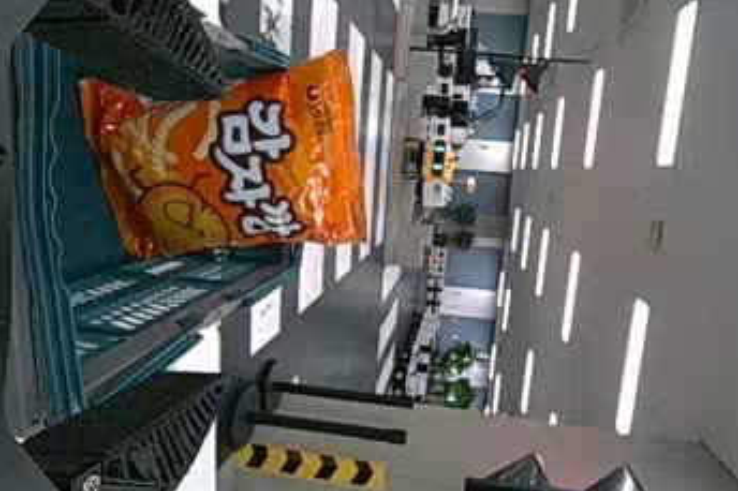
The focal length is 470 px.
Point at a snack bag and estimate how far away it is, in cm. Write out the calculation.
Position in the image: (232, 170)
Edges: (102, 174), (354, 145)
Size in pixels = sqrt((354 - 102)^2 + (174 - 145)^2) = 254 px
True size ≈ 21.6 cm
Distance = focal length * true size / size in pixels = 470 * 21.6 / 254 = 40.0 cm
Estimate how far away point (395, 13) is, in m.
5.763
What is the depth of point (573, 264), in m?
6.313
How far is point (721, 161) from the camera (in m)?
2.972
